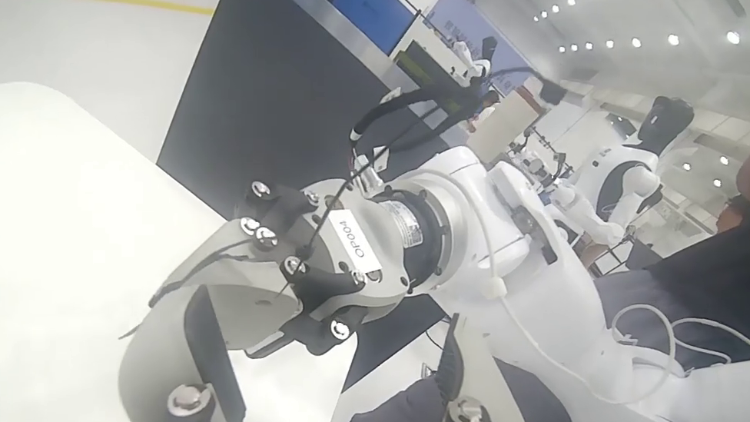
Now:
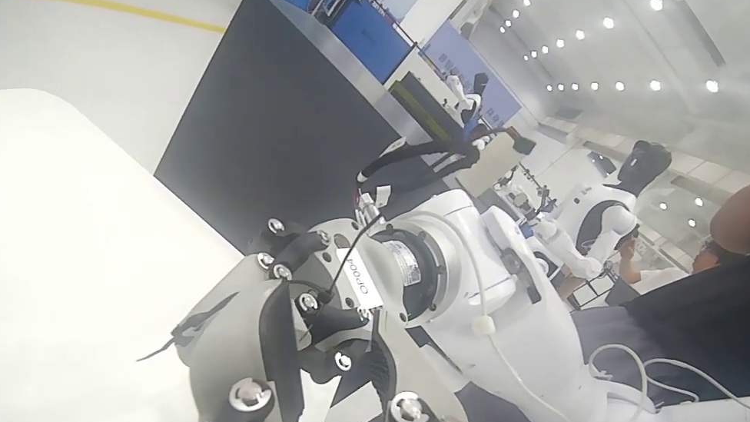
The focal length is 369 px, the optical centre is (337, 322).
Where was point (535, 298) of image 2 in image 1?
[551, 258]
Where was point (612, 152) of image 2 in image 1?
[631, 113]
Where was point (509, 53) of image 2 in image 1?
[518, 15]
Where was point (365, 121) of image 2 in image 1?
[365, 89]
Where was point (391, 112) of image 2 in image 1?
[397, 82]
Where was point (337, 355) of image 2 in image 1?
[332, 323]
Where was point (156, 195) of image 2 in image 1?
[155, 181]
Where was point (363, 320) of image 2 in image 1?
[359, 284]
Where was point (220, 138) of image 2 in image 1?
[218, 120]
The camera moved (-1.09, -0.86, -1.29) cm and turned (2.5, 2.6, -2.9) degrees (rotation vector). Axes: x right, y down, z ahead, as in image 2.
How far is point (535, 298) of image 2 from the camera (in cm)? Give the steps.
Same point in image 1: (551, 258)
Lens distortion: small
Corrected for the turn = (551, 258) rotated by (-2.5, -2.6, 2.9) degrees = (530, 286)
Shift in y = 286 − 298 = -12 px
Pixels from centre = 286 − 322 = -36 px
Depth = (focal length × move down − pixels from centre × move ahead) ÷ shift = (369 × (-0.86) − (-36) × (-1.29)) ÷ (-12) = (-317.34 − 46.44) ÷ (-12) = -363.78 ÷ (-12) = 30.3 cm
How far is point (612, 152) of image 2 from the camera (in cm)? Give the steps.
Same point in image 1: (631, 113)
Lens distortion: too large to triangulate
Depth ≈ 514.2 cm
